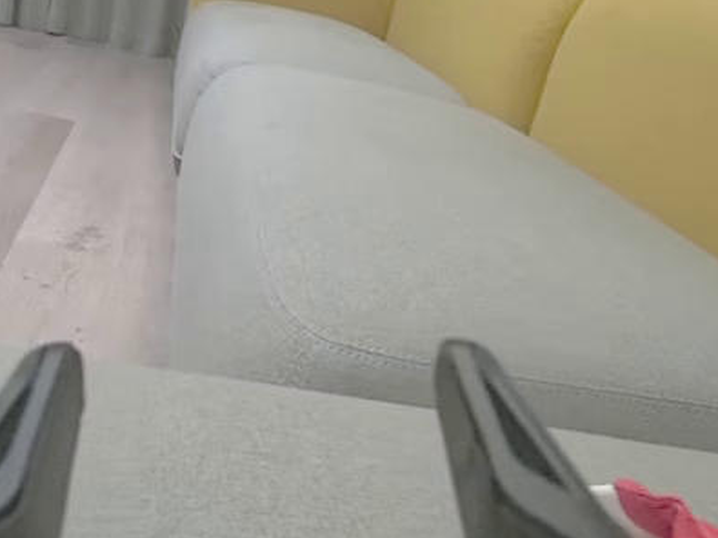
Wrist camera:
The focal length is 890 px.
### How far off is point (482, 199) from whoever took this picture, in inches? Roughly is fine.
roughly 35 inches

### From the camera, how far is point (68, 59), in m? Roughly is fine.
roughly 2.94 meters

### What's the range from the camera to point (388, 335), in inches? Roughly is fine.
roughly 23 inches

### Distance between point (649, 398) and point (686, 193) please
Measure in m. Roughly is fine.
roughly 0.62 meters

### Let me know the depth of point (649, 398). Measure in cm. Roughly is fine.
roughly 63 centimeters

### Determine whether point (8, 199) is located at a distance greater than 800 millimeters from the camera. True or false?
true

